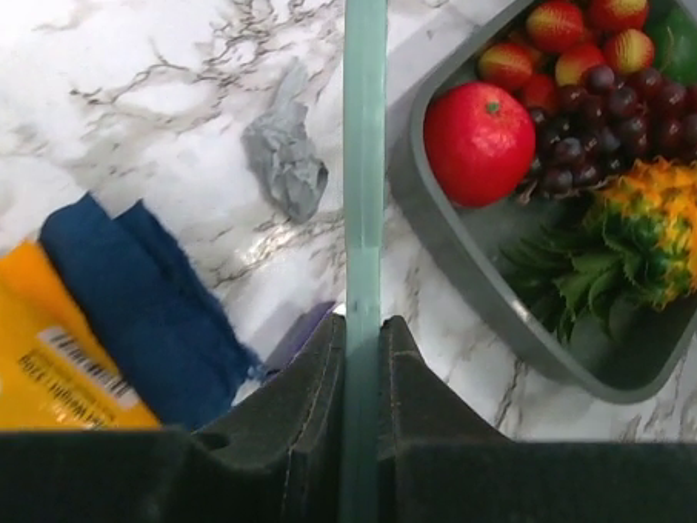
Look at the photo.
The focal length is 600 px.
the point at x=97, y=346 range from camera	27 cm
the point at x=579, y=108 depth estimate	41 cm
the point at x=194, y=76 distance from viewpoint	36 cm
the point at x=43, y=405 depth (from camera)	24 cm
